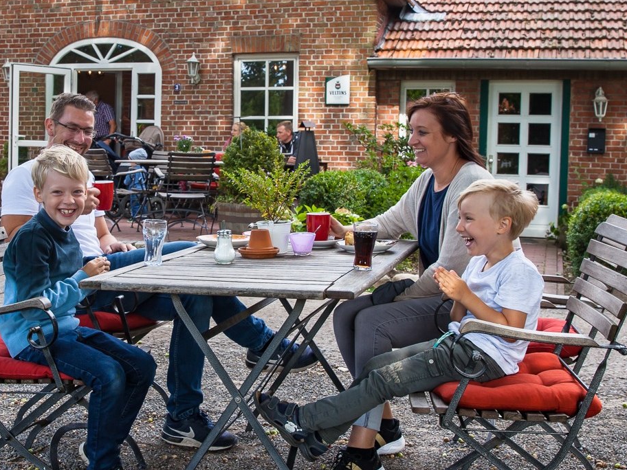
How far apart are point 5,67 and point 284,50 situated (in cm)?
418

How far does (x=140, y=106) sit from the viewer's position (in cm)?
1340

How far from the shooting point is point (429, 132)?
3.90 metres

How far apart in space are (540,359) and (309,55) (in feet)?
31.6

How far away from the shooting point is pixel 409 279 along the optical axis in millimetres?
3872

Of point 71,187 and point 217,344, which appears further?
point 217,344

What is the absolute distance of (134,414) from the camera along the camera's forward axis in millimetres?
3325

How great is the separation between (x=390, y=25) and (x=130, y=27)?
3.91m

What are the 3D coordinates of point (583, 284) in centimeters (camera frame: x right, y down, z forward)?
(111, 20, 373)

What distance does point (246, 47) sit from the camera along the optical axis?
42.0 feet

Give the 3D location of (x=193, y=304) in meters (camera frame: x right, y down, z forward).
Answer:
(-0.52, 0.30, 3.82)

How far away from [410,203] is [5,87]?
11140mm

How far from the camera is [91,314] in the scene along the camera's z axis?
386cm

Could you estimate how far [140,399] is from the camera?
3.36 m

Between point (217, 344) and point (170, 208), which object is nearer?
point (217, 344)

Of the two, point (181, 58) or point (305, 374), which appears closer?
point (305, 374)

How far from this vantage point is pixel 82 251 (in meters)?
3.86

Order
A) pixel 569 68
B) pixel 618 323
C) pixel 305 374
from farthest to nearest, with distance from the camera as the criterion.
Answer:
1. pixel 569 68
2. pixel 305 374
3. pixel 618 323

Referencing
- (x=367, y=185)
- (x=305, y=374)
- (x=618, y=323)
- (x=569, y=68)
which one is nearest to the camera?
(x=618, y=323)

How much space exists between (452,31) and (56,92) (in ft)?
20.2

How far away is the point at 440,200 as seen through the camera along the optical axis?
12.9ft

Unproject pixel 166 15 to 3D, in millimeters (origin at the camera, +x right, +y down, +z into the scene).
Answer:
(-2193, -3282, 13121)

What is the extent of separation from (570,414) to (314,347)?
1379 mm
